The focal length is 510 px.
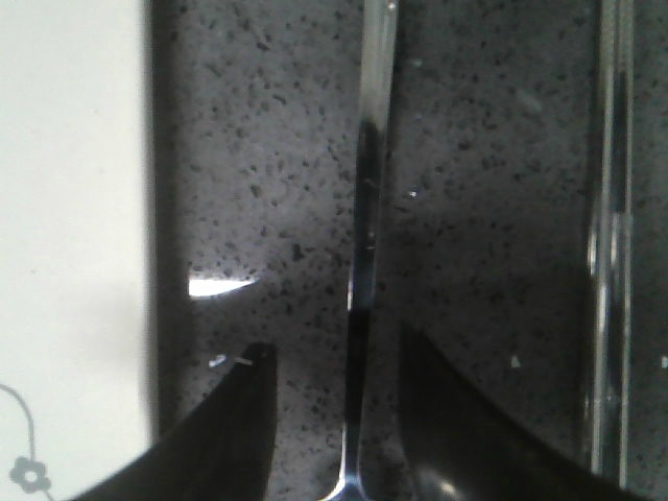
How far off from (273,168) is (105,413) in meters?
0.084

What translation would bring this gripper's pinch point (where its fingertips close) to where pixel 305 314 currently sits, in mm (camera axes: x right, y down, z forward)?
(-10, -11, 26)

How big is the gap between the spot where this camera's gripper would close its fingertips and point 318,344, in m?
0.027

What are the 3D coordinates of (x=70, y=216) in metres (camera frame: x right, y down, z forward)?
(-0.071, -0.006, 0.141)

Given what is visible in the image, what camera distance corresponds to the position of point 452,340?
14.1 cm

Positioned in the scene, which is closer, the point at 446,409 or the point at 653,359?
the point at 446,409

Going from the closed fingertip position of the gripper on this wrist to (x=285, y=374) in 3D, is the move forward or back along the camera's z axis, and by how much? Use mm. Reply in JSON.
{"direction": "forward", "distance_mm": 28}

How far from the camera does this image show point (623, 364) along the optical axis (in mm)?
139

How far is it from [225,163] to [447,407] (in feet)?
0.286

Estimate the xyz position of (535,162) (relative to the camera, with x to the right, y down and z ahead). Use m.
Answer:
(0.054, -0.020, 0.135)

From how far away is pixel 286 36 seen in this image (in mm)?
135

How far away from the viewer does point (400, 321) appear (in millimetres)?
141

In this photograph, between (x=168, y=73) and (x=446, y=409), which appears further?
(x=168, y=73)

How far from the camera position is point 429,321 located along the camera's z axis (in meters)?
0.141

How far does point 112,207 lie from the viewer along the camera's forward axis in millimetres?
140

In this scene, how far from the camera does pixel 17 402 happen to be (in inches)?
5.80

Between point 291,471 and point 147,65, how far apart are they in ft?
0.386

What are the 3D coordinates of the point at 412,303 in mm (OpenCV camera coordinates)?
(22, 18, 141)

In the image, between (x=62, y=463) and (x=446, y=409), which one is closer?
(x=446, y=409)

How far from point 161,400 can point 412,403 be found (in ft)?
0.260

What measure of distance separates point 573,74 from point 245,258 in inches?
3.86

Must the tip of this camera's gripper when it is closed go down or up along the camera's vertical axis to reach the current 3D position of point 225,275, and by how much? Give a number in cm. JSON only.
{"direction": "up", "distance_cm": 2.2}

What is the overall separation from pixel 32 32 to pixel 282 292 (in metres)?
0.095

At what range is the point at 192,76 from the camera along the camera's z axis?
13.7cm

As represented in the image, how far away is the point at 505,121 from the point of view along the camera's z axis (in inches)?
5.30
